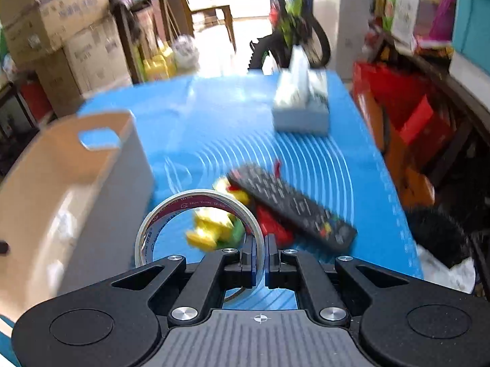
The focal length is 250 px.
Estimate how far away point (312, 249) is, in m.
0.271
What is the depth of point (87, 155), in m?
0.332
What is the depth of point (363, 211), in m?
0.302
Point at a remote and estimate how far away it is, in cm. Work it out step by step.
Position in the image: (292, 207)
Edges: (233, 169), (350, 244)
Size in pixels = sqrt((350 - 233)^2 + (244 - 169)^2) = 139 px
Physical size ≈ 16.1 cm
Depth = focal length * physical size / size in pixels = 250 * 16.1 / 139 = 29.0 cm
